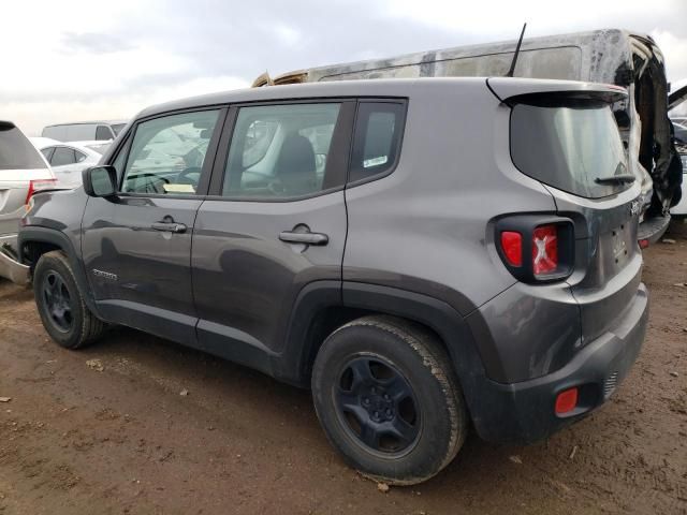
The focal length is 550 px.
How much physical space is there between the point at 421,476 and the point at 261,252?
1240mm

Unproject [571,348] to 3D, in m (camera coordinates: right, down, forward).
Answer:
(0.87, 0.34, 2.08)

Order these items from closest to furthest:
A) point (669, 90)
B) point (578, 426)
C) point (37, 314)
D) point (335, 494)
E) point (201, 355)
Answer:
point (335, 494) → point (578, 426) → point (201, 355) → point (37, 314) → point (669, 90)

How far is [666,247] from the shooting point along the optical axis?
7477 mm

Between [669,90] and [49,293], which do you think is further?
[669,90]

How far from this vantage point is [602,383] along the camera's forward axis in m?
2.18

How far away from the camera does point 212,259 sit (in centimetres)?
285

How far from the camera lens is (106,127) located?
1564 centimetres

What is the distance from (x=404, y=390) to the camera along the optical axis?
2.33 m

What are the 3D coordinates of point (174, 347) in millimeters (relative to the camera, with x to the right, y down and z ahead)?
(-1288, 683, 4180)

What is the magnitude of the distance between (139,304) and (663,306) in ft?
14.6

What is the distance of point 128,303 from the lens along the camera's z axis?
11.4 ft

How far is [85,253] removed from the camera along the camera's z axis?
11.9 ft

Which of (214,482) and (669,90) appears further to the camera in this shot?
(669,90)

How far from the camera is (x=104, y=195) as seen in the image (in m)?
3.40

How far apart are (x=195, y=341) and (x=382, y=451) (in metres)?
1.25

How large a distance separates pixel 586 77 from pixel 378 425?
14.6ft

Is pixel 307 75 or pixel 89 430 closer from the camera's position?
pixel 89 430

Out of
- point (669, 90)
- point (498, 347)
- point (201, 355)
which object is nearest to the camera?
point (498, 347)

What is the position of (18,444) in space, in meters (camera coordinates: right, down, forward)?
(-1.71, 0.99, 2.89)

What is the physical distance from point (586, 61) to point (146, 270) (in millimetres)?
4643

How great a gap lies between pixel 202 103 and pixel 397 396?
1976 mm

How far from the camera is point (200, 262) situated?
9.53 feet
